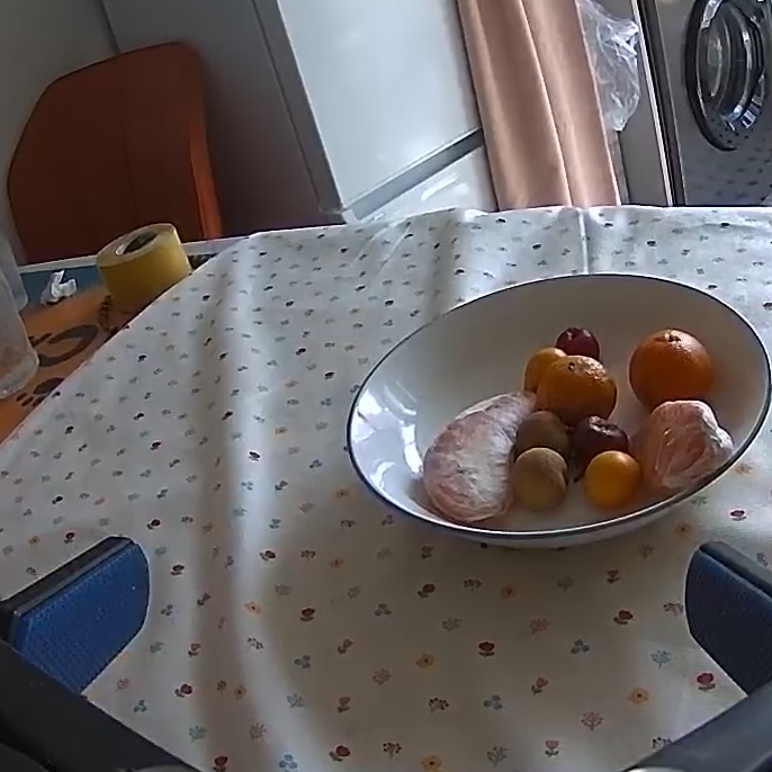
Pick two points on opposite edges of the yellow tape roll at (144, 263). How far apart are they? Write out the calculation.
Physical size ≈ 8.0 cm
Edges: (103, 285), (185, 252)
Apparent size = √((185 - 103)² + (285 - 252)²) = 88 px
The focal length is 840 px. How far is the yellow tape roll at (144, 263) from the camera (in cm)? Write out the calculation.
Depth = focal length · physical size / apparent size = 840 · 8.0 / 88 = 76.4 cm
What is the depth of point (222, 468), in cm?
46.6
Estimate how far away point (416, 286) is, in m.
0.616
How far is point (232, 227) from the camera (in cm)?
141.9
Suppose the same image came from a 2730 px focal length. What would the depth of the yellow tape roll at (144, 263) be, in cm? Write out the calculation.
Depth = focal length · physical size / apparent size = 2730 · 8.0 / 88 = 248.2 cm
